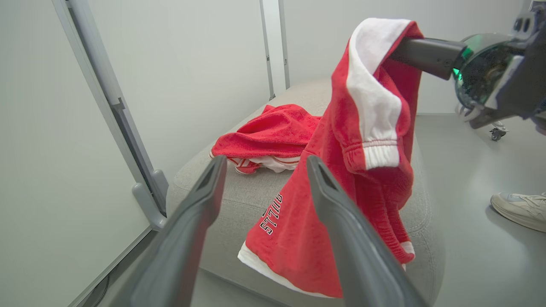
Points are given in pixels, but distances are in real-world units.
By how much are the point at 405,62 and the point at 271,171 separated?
0.296 meters

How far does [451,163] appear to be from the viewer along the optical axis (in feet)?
3.003

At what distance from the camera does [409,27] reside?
0.495ft

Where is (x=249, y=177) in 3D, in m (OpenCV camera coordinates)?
(-0.047, 0.060, 0.417)

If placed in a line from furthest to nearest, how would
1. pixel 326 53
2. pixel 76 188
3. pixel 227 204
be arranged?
pixel 326 53 > pixel 76 188 > pixel 227 204

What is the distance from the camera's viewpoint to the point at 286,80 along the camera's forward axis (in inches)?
54.13

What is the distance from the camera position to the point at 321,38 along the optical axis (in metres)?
1.164

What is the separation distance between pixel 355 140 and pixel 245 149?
0.268m

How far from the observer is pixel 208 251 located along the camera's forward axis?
44.9cm

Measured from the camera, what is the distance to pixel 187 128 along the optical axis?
85.3 cm

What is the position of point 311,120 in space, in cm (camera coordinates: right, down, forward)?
(7.7, -5.6, 42.2)

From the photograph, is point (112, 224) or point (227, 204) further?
point (112, 224)

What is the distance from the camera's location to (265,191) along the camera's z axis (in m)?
0.382

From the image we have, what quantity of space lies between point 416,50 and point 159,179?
808mm

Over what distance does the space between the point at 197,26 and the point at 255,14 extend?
546 mm

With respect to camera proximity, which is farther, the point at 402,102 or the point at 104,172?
the point at 104,172

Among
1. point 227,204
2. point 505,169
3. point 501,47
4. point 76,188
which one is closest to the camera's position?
point 501,47

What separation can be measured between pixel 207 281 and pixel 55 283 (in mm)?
372

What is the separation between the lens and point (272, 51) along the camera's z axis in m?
1.344

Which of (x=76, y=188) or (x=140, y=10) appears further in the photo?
(x=140, y=10)

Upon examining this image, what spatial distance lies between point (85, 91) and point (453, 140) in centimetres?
154.8

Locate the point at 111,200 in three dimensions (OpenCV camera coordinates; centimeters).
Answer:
(-47.5, 15.6, 59.7)

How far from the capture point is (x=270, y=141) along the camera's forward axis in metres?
0.368
